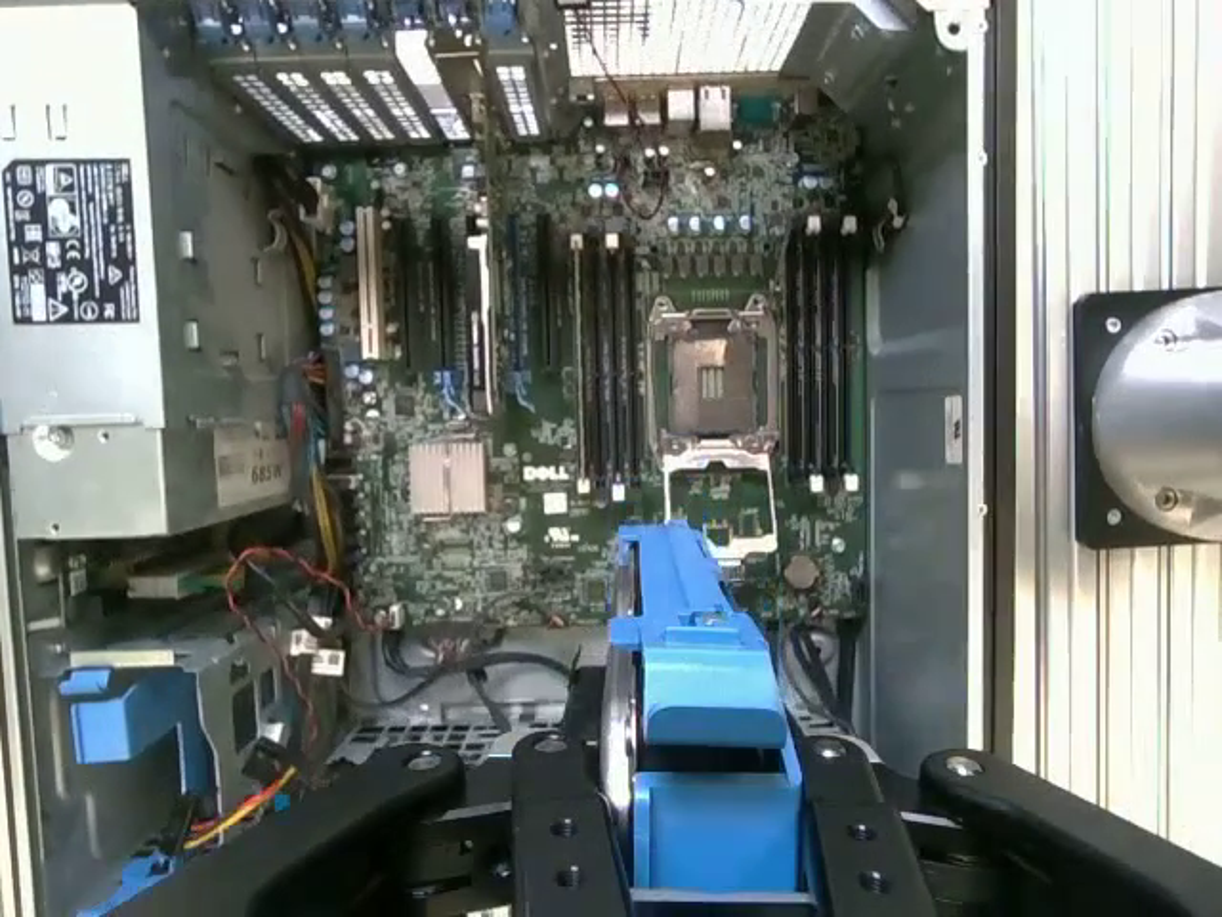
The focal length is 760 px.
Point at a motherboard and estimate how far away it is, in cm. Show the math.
Location: (592, 333)
Edges: (343, 374), (862, 355)
Apparent size = √((862 - 343)² + (374 - 355)²) = 519 px
True size ≈ 30.5 cm
Distance = focal length · true size / apparent size = 760 · 30.5 / 519 = 44.7 cm
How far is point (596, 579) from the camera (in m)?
0.46
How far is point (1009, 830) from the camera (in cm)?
10.0
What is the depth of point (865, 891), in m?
0.08
